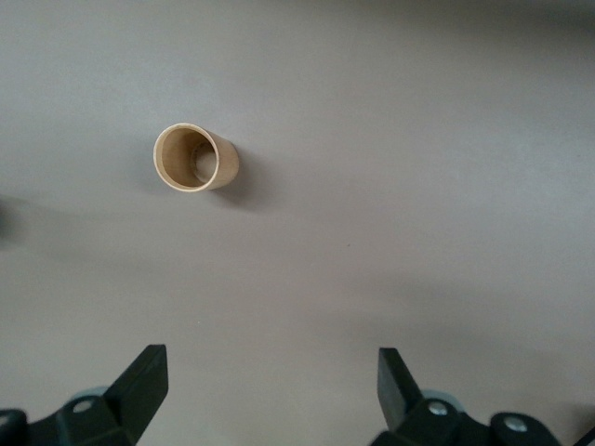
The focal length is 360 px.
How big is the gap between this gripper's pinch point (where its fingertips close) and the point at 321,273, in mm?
412

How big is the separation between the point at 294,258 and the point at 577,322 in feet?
1.54

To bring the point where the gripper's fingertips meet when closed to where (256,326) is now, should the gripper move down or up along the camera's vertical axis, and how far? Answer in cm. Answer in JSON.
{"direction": "down", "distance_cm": 10.7}

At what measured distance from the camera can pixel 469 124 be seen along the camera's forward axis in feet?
1.76

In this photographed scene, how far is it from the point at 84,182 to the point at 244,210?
0.26m

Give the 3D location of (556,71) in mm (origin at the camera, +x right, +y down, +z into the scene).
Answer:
(377, -226, 524)

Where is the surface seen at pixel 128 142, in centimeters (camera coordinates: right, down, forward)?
(-26.4, -12.6, 55.1)

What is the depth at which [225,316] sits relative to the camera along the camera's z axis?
58.7cm

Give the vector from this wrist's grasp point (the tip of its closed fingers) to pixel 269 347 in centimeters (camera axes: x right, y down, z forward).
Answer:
(-4.0, 14.4, 42.9)

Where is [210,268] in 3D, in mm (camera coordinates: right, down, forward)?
(-143, 70, 576)

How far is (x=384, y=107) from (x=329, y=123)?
0.278 feet

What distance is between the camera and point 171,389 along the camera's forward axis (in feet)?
1.99

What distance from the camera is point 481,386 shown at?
1.951 feet

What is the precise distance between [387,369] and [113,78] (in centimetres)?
58.1

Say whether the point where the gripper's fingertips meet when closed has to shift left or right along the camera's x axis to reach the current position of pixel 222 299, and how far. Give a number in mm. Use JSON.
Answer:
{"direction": "left", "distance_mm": 114}

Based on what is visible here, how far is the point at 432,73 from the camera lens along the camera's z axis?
1.731ft

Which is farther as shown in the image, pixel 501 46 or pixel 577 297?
pixel 577 297

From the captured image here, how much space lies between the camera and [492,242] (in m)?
0.56

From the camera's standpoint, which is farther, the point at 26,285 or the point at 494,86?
the point at 26,285

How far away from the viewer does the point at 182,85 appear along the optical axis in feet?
1.76

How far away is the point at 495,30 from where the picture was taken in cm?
51.8

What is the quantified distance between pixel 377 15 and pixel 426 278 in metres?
0.40

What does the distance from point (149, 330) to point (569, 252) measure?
687 mm

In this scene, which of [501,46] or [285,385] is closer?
[501,46]

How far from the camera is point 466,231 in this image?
559mm
